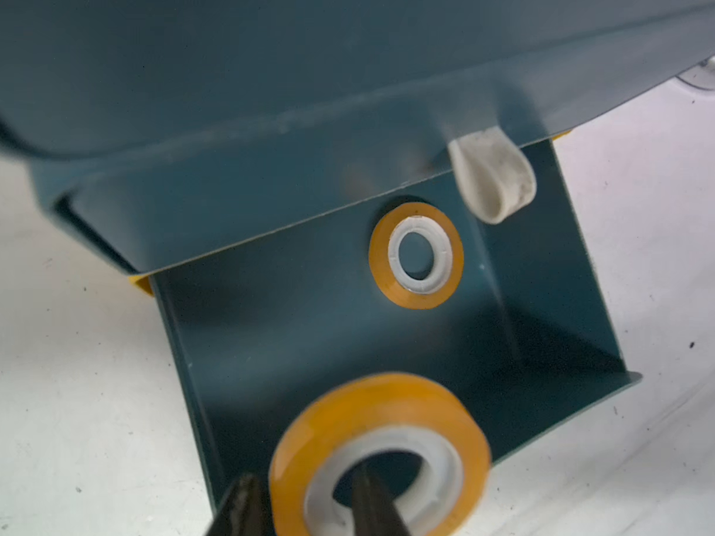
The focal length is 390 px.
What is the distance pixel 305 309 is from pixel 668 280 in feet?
0.885

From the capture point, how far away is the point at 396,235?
210 millimetres

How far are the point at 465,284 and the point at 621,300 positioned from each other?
130mm

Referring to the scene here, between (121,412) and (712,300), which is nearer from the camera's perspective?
(121,412)

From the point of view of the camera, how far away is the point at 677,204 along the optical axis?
332 millimetres

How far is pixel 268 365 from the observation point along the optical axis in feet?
0.595

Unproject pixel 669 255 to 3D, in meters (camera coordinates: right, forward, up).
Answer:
(0.215, 0.321, 0.009)

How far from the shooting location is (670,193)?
1.084 ft

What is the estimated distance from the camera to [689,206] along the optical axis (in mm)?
338

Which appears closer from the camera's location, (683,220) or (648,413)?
(648,413)

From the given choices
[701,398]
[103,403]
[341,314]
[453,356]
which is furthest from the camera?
[701,398]

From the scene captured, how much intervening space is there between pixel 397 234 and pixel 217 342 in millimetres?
104

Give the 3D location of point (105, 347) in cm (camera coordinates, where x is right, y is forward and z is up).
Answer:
(-11.1, 15.7, -3.3)

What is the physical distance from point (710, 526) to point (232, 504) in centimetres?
35.6

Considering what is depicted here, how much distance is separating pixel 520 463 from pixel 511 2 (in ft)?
0.802

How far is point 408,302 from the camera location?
21.1cm

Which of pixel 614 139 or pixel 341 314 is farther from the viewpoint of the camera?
pixel 614 139

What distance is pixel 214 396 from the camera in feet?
0.556

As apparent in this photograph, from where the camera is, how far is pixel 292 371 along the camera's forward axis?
0.608 feet

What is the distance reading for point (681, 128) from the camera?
1.134 ft

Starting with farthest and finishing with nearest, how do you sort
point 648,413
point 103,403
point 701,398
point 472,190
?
point 701,398 > point 648,413 > point 103,403 > point 472,190

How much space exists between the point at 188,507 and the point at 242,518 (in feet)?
0.385

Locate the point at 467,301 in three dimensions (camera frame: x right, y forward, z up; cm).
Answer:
(5.8, 23.0, -1.7)
